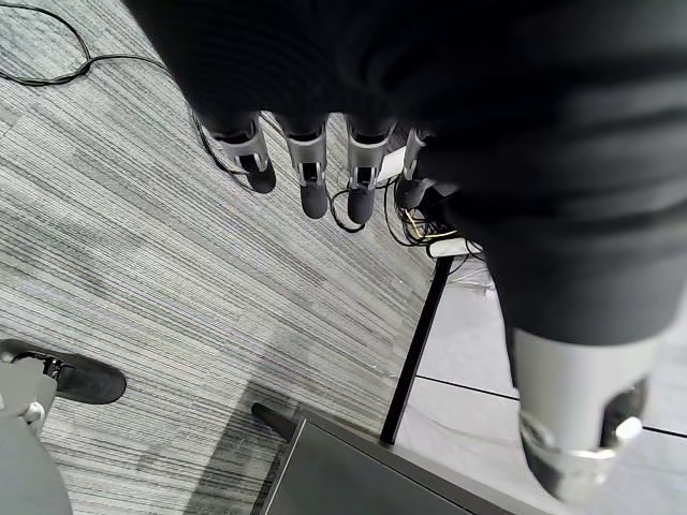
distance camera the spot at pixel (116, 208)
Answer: 600 millimeters
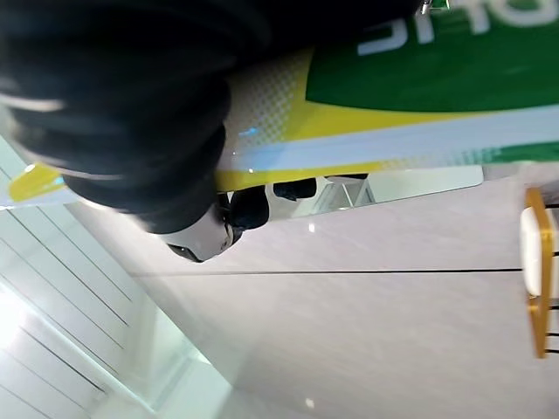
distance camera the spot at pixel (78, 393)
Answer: 1628 millimeters
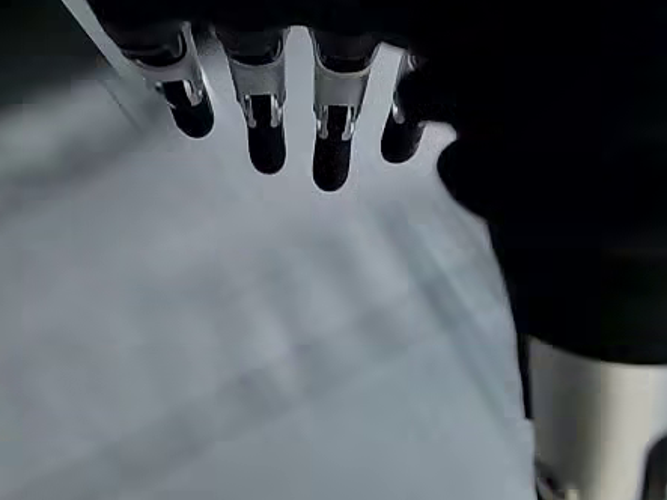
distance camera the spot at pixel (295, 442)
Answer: 406 millimeters
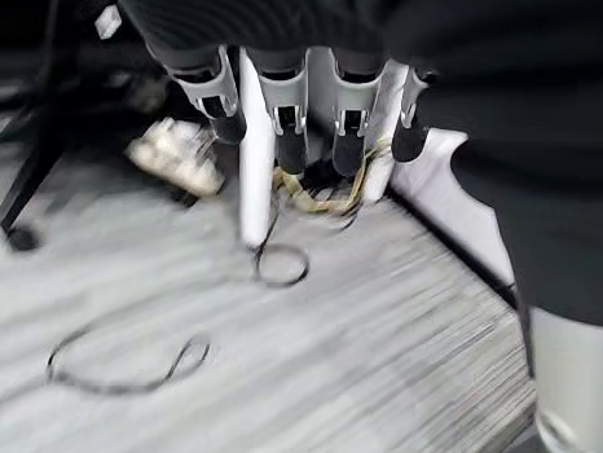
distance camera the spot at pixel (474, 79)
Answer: 60 millimeters
